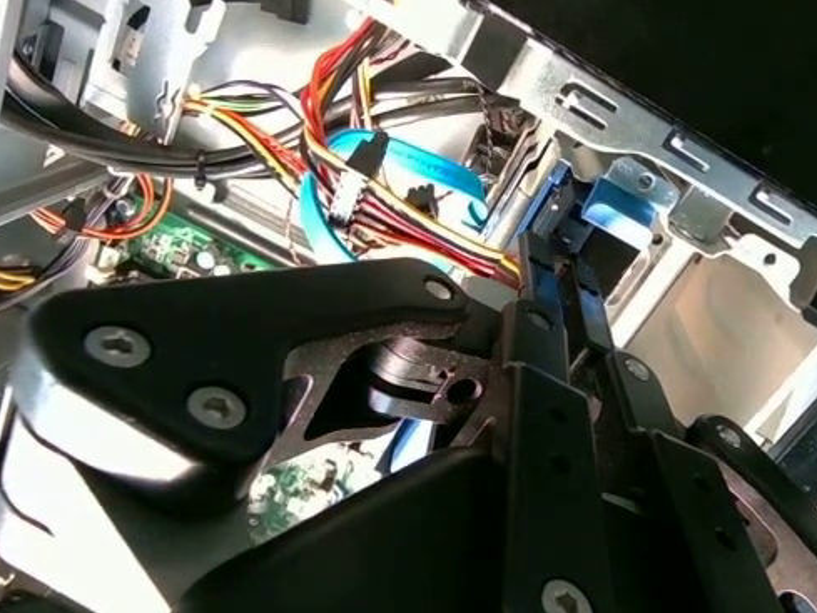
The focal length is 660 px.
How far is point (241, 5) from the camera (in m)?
0.280
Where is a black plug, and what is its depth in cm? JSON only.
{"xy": [288, 2], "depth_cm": 27.7}
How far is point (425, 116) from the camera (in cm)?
22.9
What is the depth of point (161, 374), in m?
0.071
